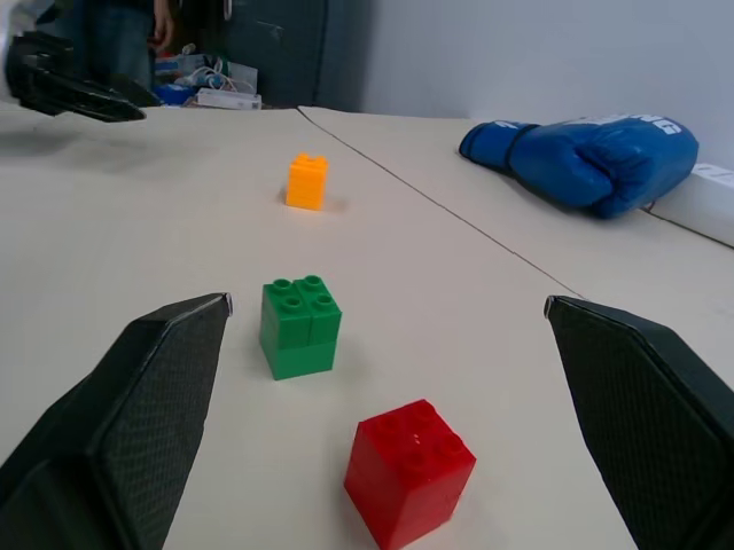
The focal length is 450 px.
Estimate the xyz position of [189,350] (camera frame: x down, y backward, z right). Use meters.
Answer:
(0.013, -0.079, -0.030)

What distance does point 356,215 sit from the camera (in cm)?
38.5

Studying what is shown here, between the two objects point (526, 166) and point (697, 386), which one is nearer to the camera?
point (697, 386)

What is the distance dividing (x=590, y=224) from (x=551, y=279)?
0.167 metres

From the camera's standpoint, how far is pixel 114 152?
15.97 inches

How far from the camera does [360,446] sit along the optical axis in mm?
153

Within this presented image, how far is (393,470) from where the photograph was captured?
14.0 cm

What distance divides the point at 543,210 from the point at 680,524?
460 millimetres

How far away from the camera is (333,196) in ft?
1.360

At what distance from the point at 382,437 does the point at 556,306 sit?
7.8 cm

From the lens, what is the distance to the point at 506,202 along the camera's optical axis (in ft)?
1.597

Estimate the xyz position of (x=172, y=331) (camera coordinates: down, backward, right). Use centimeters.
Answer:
(0.9, -7.2, -3.0)

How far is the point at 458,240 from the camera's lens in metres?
0.378

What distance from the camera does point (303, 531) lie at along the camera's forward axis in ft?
0.516

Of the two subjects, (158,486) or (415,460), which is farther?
(415,460)

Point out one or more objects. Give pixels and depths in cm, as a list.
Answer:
- red cube [410,470]: 14.0 cm

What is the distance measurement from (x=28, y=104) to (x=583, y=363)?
16.30 inches

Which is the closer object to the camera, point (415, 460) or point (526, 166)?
point (415, 460)
